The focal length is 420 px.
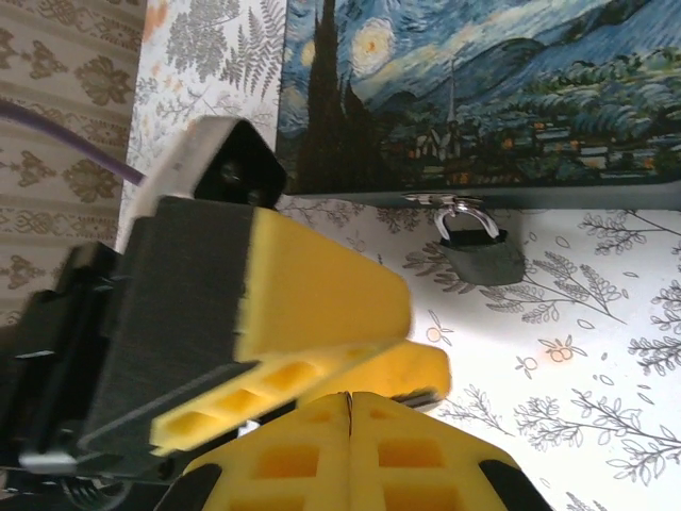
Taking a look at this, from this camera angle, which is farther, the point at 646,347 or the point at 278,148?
the point at 278,148

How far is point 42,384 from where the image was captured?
10.3 cm

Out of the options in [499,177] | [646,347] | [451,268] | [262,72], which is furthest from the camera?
[262,72]

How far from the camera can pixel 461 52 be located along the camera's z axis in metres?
0.141

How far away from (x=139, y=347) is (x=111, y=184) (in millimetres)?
638

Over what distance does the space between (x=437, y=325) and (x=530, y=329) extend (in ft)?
0.162

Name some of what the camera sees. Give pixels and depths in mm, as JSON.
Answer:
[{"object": "small dark-grey metal padlock", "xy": [482, 256], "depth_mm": 184}, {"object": "swirling night sky", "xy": [425, 40], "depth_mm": 151}]

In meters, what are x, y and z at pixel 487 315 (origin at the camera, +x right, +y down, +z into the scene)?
(0.072, 0.030, 0.208)

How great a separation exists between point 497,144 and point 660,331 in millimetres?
103

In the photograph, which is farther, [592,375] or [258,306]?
[592,375]

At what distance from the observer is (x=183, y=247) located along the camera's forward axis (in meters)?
0.090

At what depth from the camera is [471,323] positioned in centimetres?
21.3

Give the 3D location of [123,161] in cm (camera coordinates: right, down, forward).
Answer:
(-33.6, -14.3, 63.0)

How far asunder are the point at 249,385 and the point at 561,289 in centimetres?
15.7

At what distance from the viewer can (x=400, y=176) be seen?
157mm

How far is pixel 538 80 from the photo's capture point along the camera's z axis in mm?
123

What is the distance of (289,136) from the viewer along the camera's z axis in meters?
0.202

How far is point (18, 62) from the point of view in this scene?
0.523m
